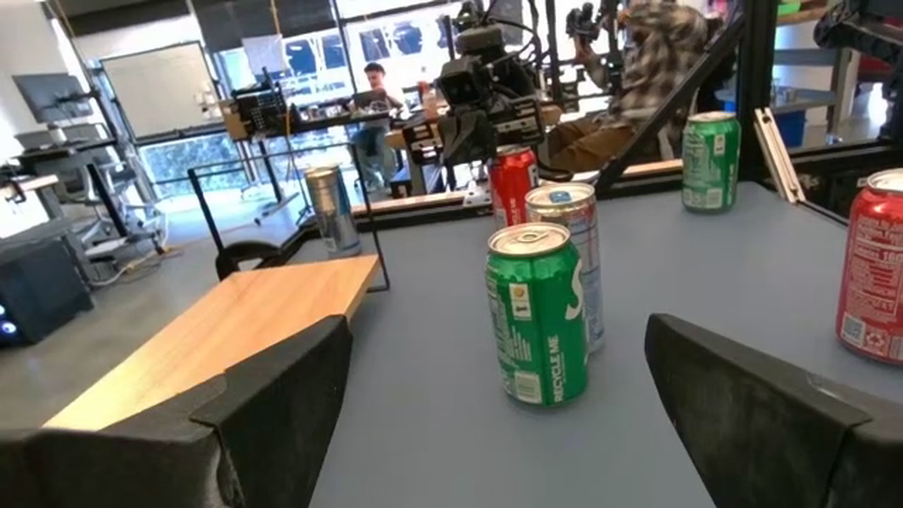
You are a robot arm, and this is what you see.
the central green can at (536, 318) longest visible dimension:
0.13 m
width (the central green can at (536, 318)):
0.06 m
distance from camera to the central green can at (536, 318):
0.30 m
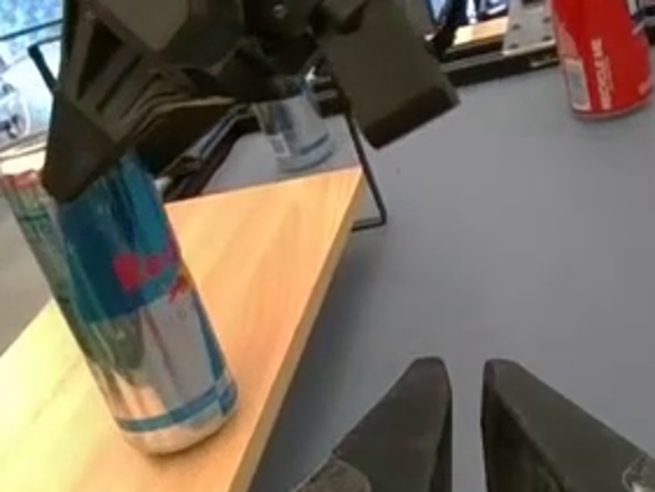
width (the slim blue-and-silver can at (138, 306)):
0.05 m
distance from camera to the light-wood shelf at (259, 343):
0.38 m
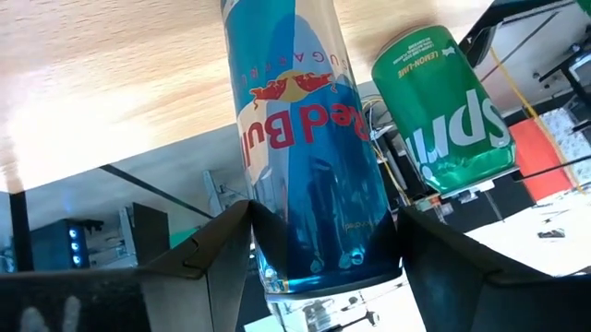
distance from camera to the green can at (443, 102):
0.20 m
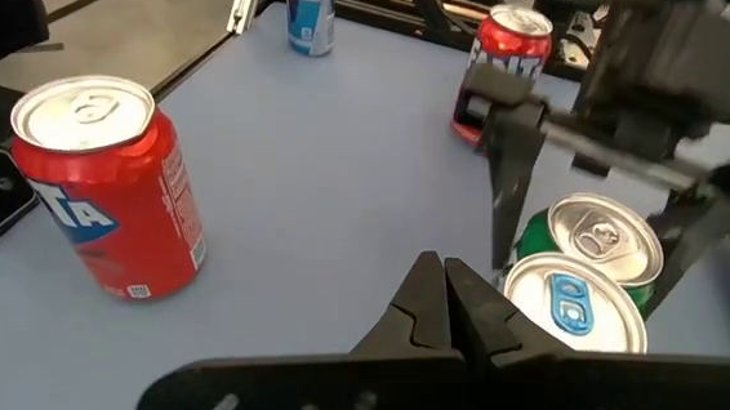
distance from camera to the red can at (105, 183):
0.18 m
